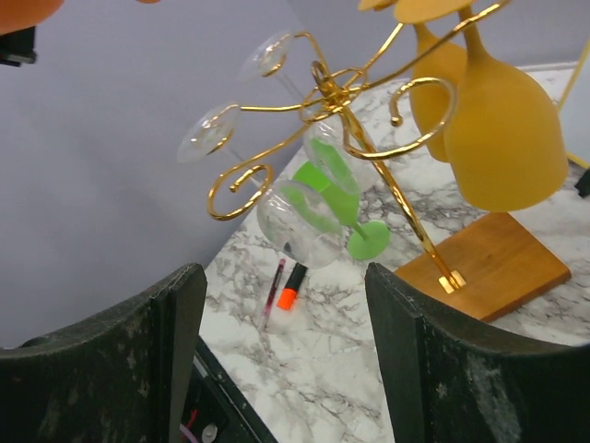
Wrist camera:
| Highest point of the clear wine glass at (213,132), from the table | 349 mm. |
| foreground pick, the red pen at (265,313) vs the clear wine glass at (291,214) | The clear wine glass. |
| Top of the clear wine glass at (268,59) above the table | 345 mm. |
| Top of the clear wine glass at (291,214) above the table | 261 mm. |
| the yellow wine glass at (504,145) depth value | 252 mm. |
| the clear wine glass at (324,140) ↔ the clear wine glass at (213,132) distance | 123 mm. |
